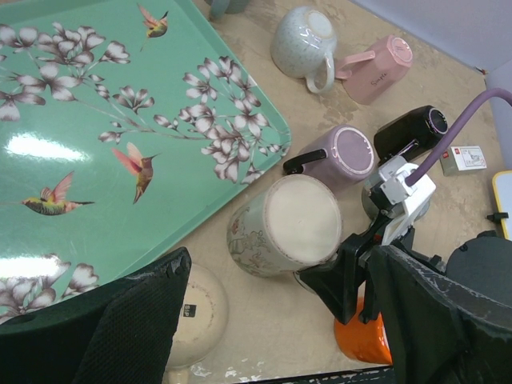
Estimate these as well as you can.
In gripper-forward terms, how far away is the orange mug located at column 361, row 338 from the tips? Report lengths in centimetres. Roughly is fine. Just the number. 8
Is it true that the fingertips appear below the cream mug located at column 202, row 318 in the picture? no
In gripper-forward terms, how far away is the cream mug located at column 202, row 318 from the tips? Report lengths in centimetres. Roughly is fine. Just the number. 4
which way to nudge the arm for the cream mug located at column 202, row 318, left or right left
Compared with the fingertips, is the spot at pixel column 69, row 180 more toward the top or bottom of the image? top
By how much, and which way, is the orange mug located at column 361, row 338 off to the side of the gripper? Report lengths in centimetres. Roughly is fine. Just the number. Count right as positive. 8
